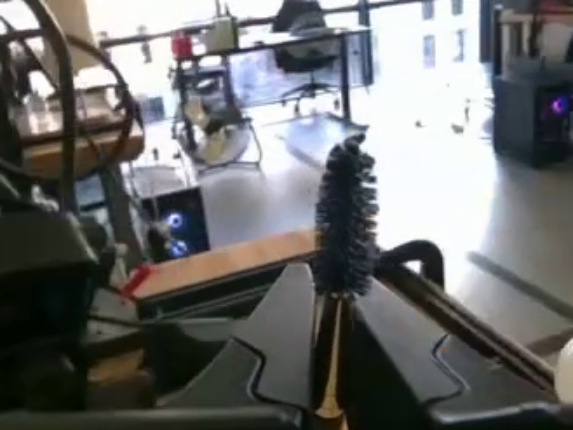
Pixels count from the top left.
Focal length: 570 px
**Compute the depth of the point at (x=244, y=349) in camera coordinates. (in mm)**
72 mm or so.

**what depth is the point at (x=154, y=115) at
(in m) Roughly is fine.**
Looks like 4.21 m.

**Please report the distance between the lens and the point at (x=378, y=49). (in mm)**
Somewhere near 4722 mm.

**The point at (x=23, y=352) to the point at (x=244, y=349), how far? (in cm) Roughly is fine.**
Straight line: 19 cm.

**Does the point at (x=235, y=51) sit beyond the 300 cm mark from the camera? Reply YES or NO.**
YES.

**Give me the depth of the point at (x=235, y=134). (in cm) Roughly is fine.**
411 cm from the camera.

